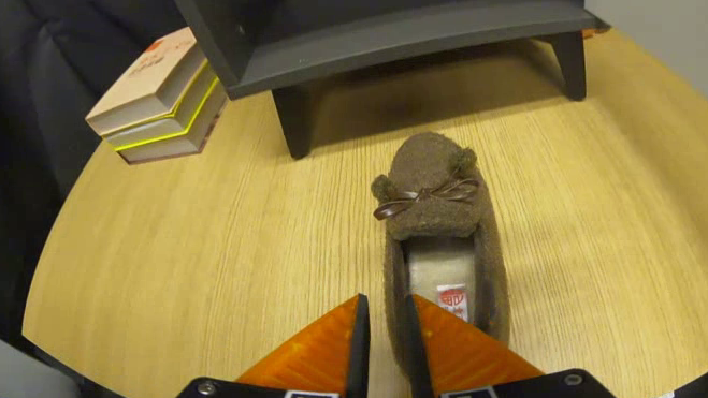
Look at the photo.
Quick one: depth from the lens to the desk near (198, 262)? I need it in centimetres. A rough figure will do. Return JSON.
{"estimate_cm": 32}
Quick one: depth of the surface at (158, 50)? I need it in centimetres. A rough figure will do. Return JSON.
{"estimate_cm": 43}
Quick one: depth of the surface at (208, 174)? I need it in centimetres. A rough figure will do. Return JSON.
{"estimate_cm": 39}
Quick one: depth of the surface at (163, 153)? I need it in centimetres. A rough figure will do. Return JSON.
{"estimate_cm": 43}
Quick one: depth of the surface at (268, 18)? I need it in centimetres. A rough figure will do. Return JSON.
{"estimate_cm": 34}
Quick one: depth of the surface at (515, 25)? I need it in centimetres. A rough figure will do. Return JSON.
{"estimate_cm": 23}
